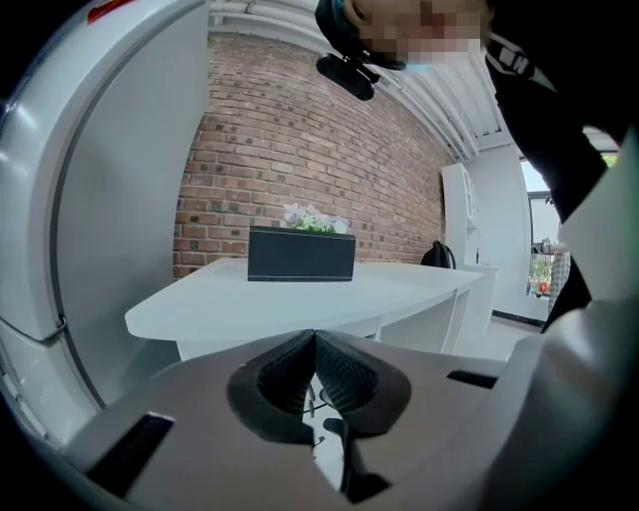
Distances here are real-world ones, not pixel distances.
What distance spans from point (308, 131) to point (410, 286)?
36.50 inches

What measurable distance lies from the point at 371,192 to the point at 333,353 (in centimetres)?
106.5

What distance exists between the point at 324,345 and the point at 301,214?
13.78 inches

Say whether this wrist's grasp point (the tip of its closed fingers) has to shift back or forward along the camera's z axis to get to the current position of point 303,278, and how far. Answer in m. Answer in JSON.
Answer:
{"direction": "forward", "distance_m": 0.162}

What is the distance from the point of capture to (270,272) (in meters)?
0.253

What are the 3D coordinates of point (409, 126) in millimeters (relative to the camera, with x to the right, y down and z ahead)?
(1015, -1389, 1193)

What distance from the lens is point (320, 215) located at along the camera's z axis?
445 millimetres

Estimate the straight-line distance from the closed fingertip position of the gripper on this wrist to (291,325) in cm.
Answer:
3.5

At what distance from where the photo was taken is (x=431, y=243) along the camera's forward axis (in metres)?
1.376

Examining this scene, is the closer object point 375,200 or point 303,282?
point 303,282

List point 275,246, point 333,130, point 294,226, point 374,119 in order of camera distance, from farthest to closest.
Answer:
1. point 374,119
2. point 333,130
3. point 294,226
4. point 275,246

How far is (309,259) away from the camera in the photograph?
10.71 inches

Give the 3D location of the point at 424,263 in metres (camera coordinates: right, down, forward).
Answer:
(0.900, 0.081, 1.099)

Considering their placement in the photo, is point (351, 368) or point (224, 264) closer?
point (351, 368)

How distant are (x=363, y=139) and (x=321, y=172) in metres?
0.494

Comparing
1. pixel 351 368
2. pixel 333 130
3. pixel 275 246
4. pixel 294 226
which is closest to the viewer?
pixel 351 368

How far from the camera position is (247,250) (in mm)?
648

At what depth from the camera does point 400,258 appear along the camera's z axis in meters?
1.130

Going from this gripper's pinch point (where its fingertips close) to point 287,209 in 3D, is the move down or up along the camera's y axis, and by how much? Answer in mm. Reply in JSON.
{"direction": "up", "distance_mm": 176}

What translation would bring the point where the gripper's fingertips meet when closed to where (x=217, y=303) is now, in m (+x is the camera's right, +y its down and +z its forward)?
(-0.115, 0.001, 0.034)

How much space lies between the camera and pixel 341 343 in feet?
0.251

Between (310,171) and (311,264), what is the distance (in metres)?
0.669

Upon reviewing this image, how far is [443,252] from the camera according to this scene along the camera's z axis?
977 mm

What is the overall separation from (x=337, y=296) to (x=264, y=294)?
0.101 m

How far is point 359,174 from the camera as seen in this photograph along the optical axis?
0.901 metres

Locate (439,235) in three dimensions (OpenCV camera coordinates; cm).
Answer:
(143.8, -22.3, 147.2)

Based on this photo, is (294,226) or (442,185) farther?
(442,185)
